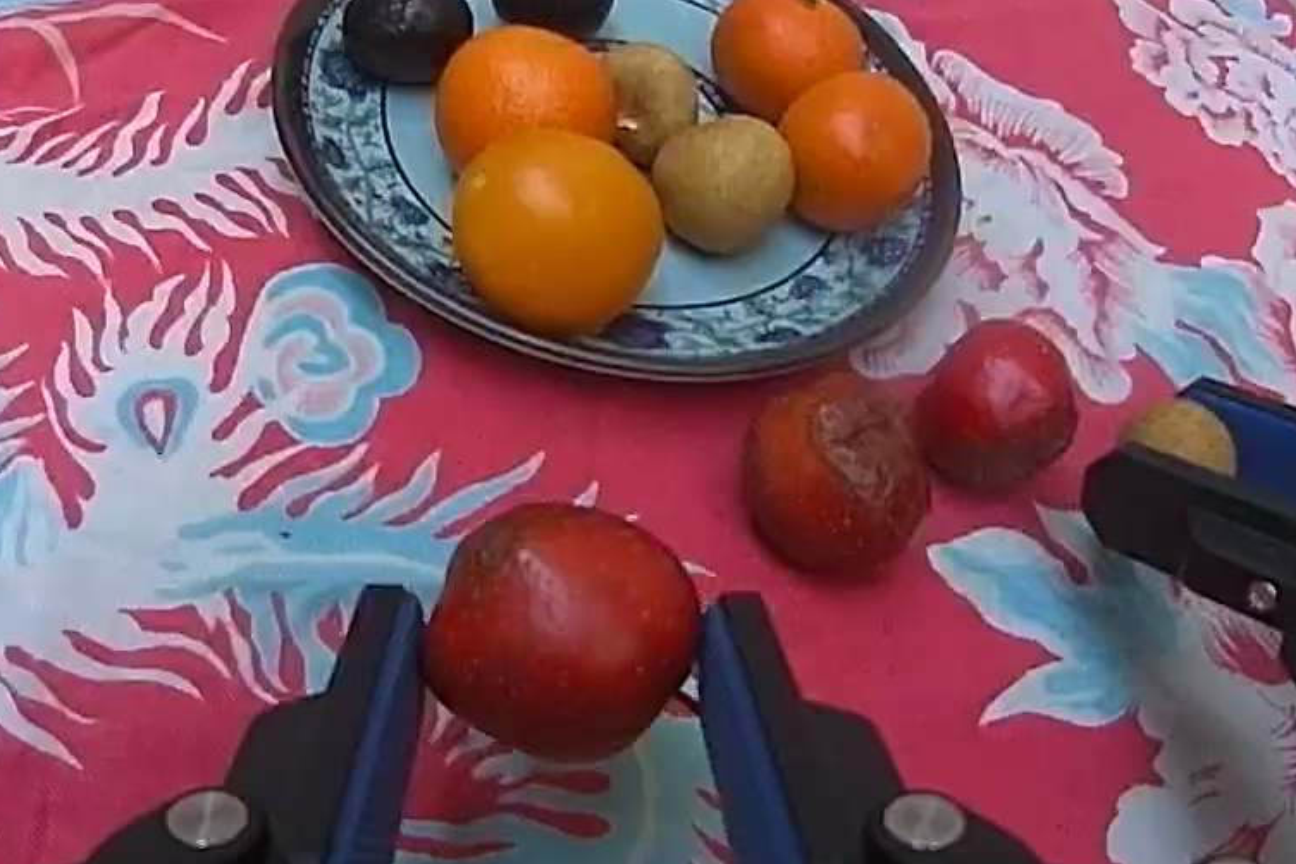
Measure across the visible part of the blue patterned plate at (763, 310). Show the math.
True size ≈ 14.7 cm
Edges: (284, 25), (949, 247)
Apparent size = sqrt((949 - 284)^2 + (247 - 25)^2) = 701 px
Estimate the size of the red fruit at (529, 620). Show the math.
True size ≈ 2.9 cm
Edges: (443, 591), (685, 674)
Apparent size = sqrt((685 - 443)^2 + (674 - 591)^2) = 256 px
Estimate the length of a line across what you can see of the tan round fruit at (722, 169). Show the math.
True size ≈ 2.5 cm
Edges: (708, 123), (747, 248)
Apparent size = sqrt((747 - 708)^2 + (248 - 123)^2) = 131 px
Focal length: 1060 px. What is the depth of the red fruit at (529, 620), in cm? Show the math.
Depth = focal length * true size / apparent size = 1060 * 2.9 / 256 = 12.0 cm
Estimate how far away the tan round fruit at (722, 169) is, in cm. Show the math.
Depth = focal length * true size / apparent size = 1060 * 2.5 / 131 = 20.2 cm
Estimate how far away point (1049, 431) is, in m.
0.17
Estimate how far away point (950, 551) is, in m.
0.18
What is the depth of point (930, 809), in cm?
7.7
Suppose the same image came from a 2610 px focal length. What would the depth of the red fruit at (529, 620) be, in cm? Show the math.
Depth = focal length * true size / apparent size = 2610 * 2.9 / 256 = 29.6 cm
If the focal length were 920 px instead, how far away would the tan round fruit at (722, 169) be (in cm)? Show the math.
Depth = focal length * true size / apparent size = 920 * 2.5 / 131 = 17.6 cm
